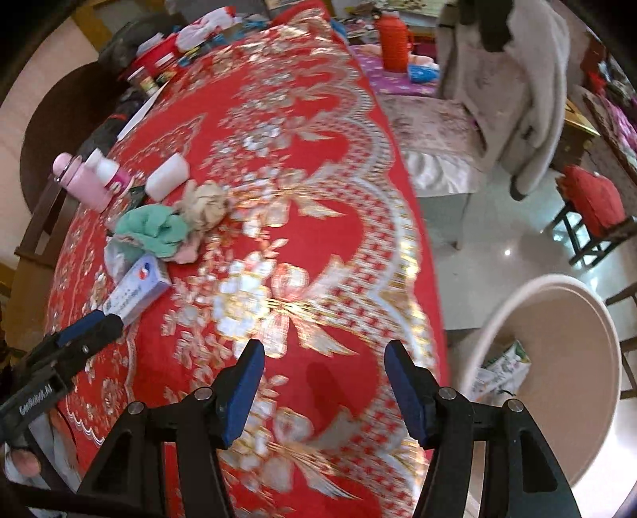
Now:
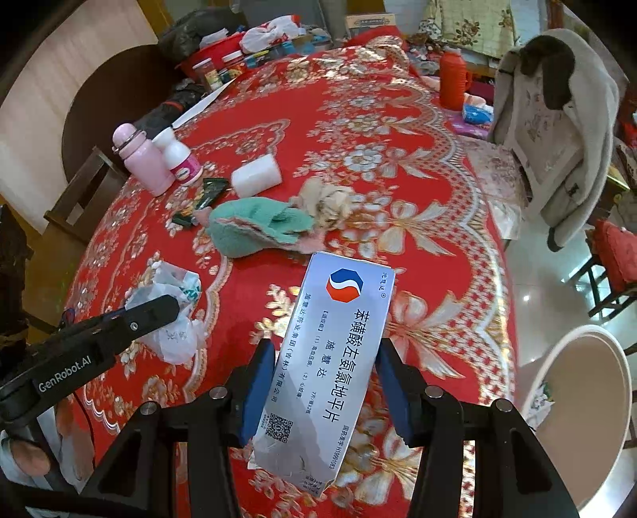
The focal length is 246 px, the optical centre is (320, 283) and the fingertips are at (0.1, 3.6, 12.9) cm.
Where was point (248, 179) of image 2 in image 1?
[155, 184]
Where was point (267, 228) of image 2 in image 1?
[152, 240]
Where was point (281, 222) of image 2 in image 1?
[167, 229]
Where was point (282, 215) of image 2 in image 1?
[167, 223]
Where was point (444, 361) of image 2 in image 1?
[330, 336]
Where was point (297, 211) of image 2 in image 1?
[176, 219]
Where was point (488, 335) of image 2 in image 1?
[385, 301]
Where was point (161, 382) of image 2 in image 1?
[111, 382]
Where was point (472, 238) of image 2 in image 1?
[367, 192]
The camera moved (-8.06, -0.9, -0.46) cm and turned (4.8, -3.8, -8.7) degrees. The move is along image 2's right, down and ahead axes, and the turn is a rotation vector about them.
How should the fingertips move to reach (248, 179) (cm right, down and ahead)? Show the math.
Match in image 1: (155, 184)
Lens distortion: too large to triangulate
Depth by eye ≈ 26.6 cm
Right of the camera ≈ -8.6 cm
Down from the camera ≈ -12.4 cm
From the fingertips = (right, down, depth) - fingertips = (-8.6, -12.4, 26.6) - (0.1, 3.6, 12.9) = (-8.7, -16.0, 13.7) cm
Between the fingers? no
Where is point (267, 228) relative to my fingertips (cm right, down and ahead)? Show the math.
Match in image 1: (152, 240)
Lens distortion: too large to triangulate
Depth by eye ≈ 20.0 cm
Right of the camera ≈ -4.4 cm
Down from the camera ≈ -4.6 cm
From the fingertips = (right, down, depth) - fingertips = (-4.4, -4.6, 20.0) - (0.1, 3.6, 12.9) = (-4.5, -8.2, 7.1) cm
Between the fingers? no
